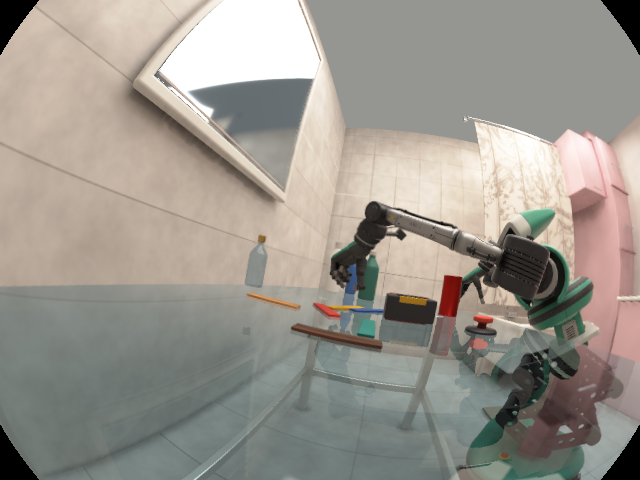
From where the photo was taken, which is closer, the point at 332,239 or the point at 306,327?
the point at 306,327

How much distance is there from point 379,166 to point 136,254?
2.736 m

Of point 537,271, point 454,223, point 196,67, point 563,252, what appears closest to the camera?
point 537,271

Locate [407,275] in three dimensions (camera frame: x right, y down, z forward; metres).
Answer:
(0.998, 0.405, 2.383)

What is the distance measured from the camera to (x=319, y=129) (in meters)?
1.883

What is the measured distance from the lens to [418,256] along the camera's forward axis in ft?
7.833

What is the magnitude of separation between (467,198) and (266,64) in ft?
8.566

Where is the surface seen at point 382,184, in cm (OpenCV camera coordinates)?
(77.8, -69.1, 264.1)

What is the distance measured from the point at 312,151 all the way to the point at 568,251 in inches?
113.28

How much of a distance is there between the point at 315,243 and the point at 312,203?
448mm

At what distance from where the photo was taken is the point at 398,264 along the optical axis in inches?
95.74

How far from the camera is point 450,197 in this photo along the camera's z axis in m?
2.395

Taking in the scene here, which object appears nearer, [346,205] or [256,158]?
[256,158]

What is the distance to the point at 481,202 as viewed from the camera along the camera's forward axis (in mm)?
2274

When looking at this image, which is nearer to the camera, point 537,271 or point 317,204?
point 537,271

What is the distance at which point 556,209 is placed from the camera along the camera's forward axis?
1388 mm

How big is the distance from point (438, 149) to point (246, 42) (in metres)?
2.698

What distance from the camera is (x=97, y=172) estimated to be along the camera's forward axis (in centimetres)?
34.0

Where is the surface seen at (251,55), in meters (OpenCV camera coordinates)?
(-0.304, -0.818, 0.715)

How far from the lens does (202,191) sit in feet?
2.448

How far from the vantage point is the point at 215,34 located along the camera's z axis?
493 mm

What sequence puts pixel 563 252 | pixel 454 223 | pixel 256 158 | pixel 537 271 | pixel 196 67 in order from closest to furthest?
1. pixel 537 271
2. pixel 196 67
3. pixel 256 158
4. pixel 563 252
5. pixel 454 223

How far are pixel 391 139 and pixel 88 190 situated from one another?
3107 mm
